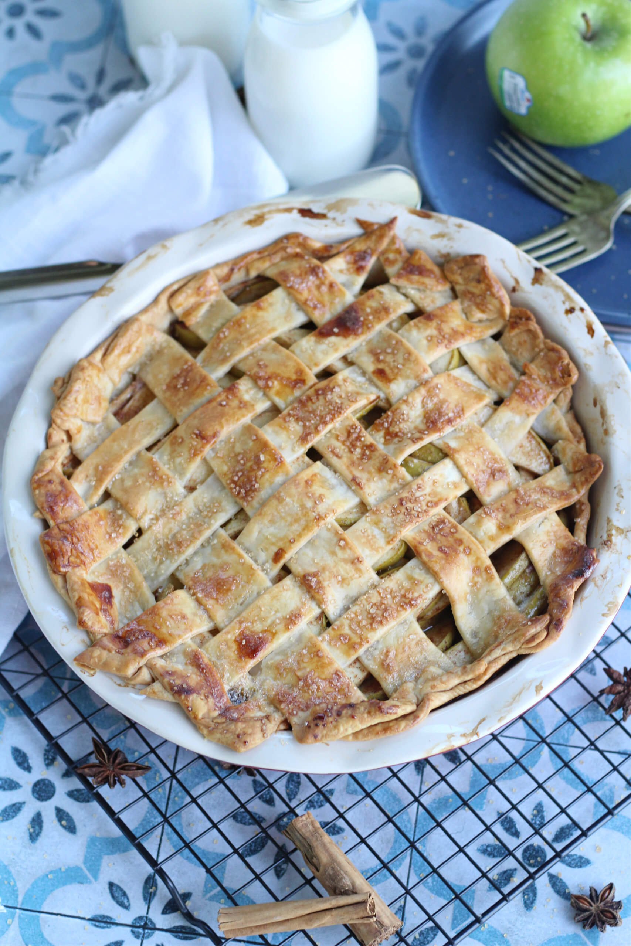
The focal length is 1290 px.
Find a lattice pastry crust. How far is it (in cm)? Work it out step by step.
Pixel: (320, 490)
Opposite edges: (46, 556), (580, 428)
Size in the image = √((580 - 46)² + (556 - 428)²) = 549 px
Physical size ≈ 24.2 cm
Distance = focal length · physical size / size in the image = 1290 · 24.2 / 549 = 56.9 cm
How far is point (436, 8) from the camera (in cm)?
77.6
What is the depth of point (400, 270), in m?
0.614
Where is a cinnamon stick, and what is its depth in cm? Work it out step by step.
Pixel: (295, 914)
Opposite edges: (220, 923), (375, 906)
Size in the image = √((375 - 220)² + (923 - 906)²) = 156 px
Physical size ≈ 6.6 cm
Distance = focal length · physical size / size in the image = 1290 · 6.6 / 156 = 54.6 cm
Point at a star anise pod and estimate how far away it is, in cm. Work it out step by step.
Pixel: (111, 766)
Opposite edges: (78, 765), (149, 771)
Size in the image = √((149 - 78)² + (771 - 765)²) = 71 px
Physical size ≈ 3.3 cm
Distance = focal length · physical size / size in the image = 1290 · 3.3 / 71 = 60.0 cm
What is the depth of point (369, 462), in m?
0.568
